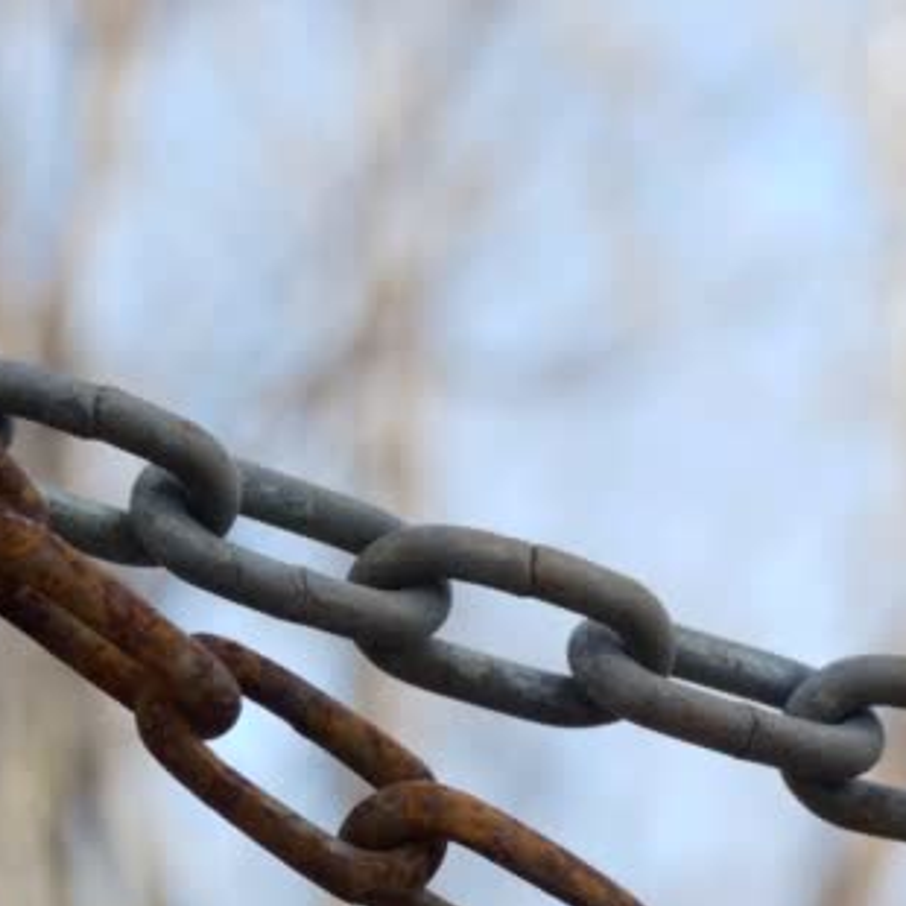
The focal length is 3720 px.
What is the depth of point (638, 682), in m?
0.460
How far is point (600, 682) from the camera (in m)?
0.461
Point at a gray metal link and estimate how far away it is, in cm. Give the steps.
Location: (515, 580)
Edge pixels: (349, 580), (670, 656)
Apparent size = √((670 − 349)² + (656 − 580)²) = 330 px
Physical size ≈ 4.1 cm
Depth = focal length × physical size / apparent size = 3720 × 4.1 / 330 = 46.2 cm
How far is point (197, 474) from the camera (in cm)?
45.7
